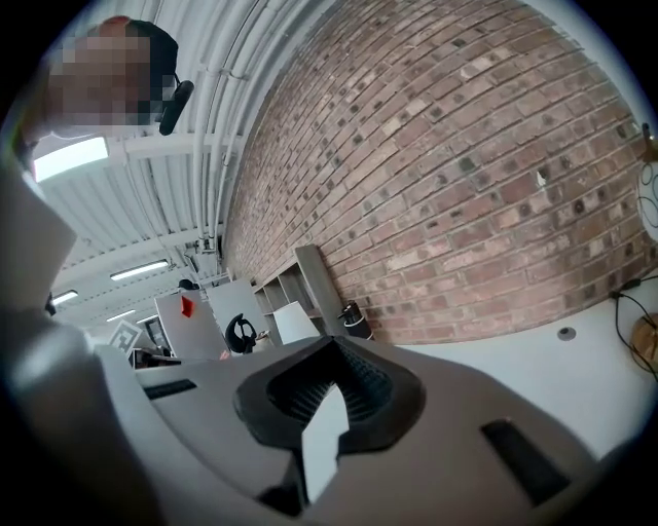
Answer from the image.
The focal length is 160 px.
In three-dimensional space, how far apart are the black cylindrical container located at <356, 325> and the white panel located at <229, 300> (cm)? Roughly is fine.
149
